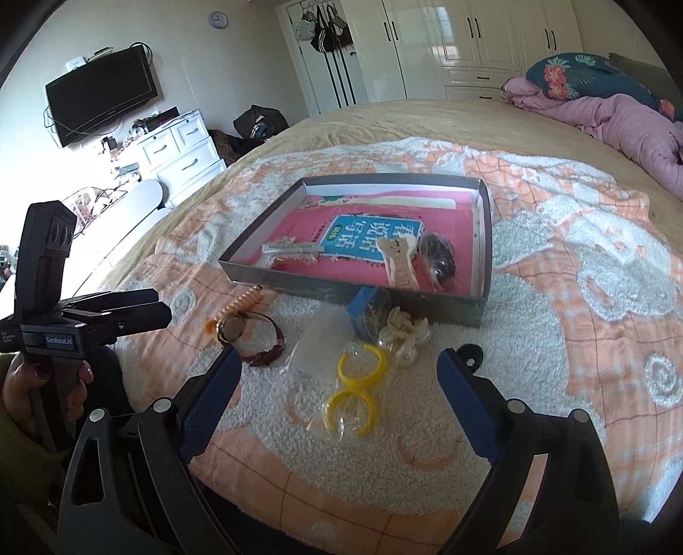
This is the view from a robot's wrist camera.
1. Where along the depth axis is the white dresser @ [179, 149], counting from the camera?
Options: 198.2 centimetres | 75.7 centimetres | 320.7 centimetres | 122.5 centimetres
122.5 centimetres
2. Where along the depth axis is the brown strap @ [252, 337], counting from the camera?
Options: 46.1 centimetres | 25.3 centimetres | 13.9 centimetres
25.3 centimetres
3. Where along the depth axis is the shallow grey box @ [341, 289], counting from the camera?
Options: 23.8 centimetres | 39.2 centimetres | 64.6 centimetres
23.8 centimetres
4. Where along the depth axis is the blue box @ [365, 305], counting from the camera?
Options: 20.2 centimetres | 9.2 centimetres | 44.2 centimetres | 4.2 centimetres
20.2 centimetres
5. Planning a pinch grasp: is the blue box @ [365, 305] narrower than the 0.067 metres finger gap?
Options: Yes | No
Yes
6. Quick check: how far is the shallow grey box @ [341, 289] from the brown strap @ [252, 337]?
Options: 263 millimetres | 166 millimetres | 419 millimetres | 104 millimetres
104 millimetres
